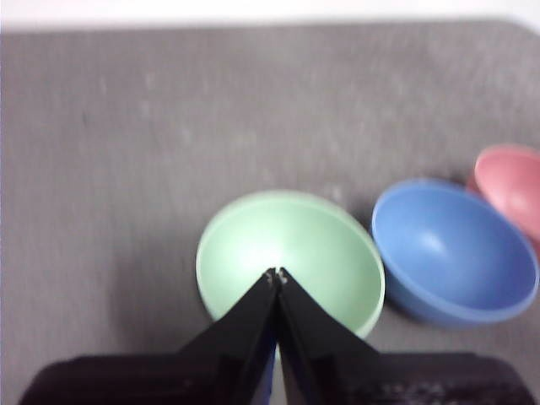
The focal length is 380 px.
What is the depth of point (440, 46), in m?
0.796
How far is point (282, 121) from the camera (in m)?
0.551
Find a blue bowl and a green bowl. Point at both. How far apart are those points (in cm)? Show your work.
Blue bowl: at (461, 266), depth: about 39.6 cm
Green bowl: at (295, 231), depth: about 37.0 cm
Difference across the image: about 17.6 cm
Depth difference = 39.6 - 37.0 = 2.6 cm
Total distance = sqrt(difference across the image^2 + depth difference^2) = sqrt(17.6^2 + 2.6^2) = 17.8 cm
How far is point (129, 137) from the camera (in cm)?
48.5
